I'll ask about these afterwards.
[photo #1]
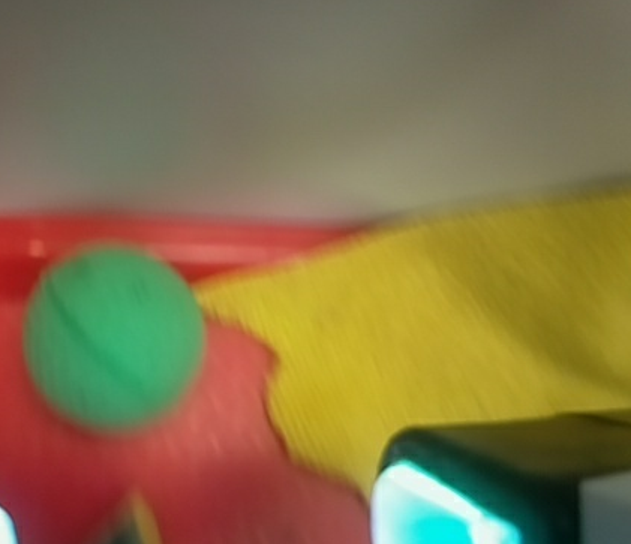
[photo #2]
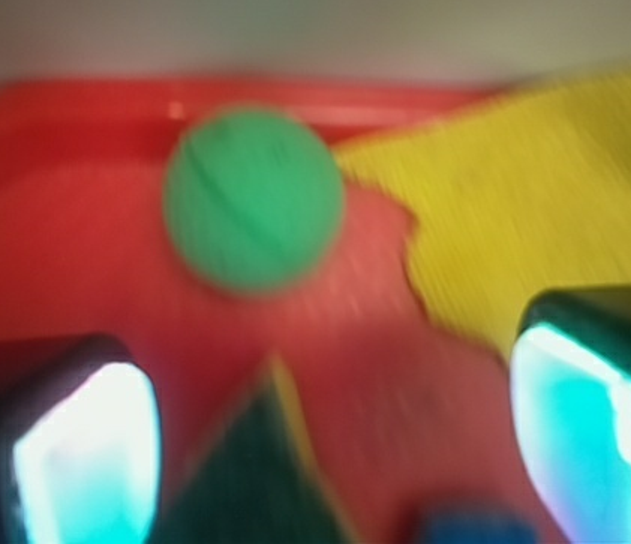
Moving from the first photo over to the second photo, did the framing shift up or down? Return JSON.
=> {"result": "down"}
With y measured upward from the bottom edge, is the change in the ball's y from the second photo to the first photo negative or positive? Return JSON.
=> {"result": "negative"}
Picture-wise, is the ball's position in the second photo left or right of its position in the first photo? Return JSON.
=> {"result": "right"}
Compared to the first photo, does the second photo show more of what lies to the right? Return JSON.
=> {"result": "no"}
